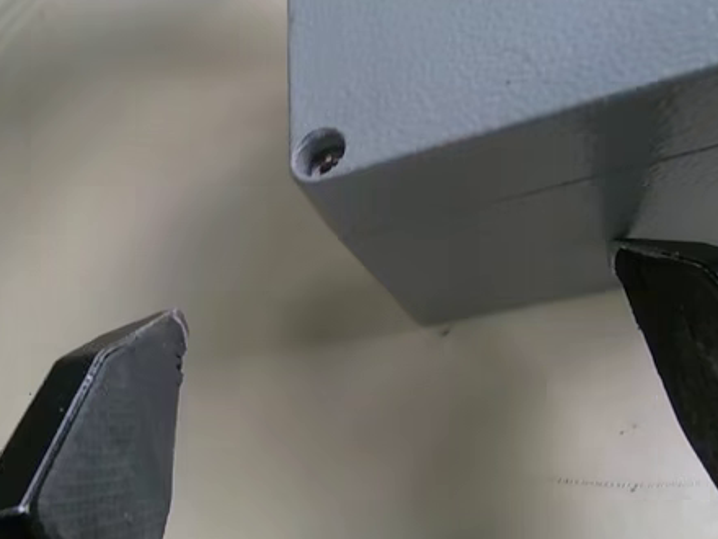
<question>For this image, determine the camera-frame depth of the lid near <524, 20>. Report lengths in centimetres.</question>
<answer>8.3cm</answer>
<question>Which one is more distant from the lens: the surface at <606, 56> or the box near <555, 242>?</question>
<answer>the box near <555, 242></answer>
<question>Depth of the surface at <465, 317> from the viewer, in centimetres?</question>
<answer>13.2cm</answer>
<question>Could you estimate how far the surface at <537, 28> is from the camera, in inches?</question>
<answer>3.2in</answer>
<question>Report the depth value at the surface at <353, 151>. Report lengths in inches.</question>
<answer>3.4in</answer>
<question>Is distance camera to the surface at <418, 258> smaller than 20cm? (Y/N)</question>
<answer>Y</answer>
